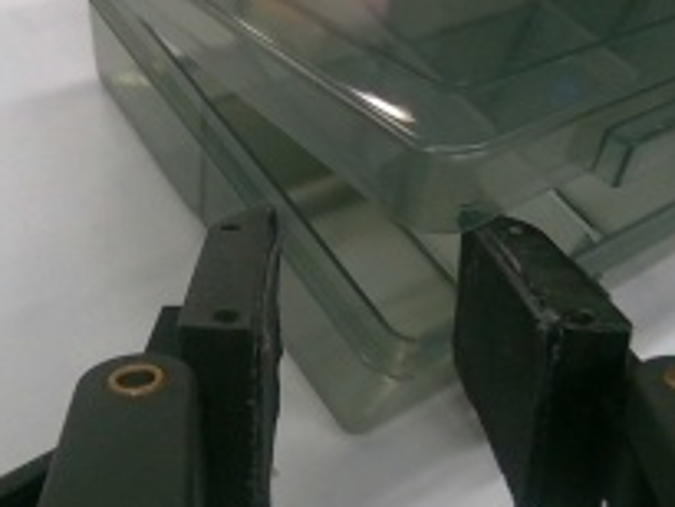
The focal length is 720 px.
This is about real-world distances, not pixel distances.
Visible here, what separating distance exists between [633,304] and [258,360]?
13.8 cm

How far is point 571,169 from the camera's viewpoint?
10.6 cm

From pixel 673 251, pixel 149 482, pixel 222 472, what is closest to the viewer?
pixel 149 482

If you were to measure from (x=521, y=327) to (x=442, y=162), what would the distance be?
24 mm

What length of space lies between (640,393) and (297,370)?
0.093 metres

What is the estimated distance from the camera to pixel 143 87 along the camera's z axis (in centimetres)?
16.6

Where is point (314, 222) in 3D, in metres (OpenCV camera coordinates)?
(-0.006, -0.008, 0.181)

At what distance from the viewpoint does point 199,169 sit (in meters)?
0.156

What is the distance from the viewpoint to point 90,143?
0.184 m

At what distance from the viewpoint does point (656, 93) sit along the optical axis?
0.114 m

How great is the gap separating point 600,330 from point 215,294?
4.1cm

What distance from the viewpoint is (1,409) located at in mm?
137

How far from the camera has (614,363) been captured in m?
0.075

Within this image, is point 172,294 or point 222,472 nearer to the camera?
point 222,472

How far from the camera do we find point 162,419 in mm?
64

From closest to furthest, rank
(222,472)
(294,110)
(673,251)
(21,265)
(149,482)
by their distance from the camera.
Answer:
1. (149,482)
2. (222,472)
3. (294,110)
4. (21,265)
5. (673,251)

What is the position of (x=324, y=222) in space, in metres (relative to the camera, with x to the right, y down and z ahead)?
(-0.004, -0.008, 0.181)

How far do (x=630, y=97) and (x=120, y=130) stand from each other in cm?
13.0

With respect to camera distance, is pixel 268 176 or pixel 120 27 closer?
pixel 268 176

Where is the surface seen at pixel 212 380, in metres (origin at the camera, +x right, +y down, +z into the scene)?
(-0.013, 0.013, 0.075)

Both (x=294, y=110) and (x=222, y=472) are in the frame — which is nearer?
(x=222, y=472)

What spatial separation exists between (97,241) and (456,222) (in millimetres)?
98

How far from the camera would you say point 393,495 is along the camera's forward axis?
14.2 centimetres
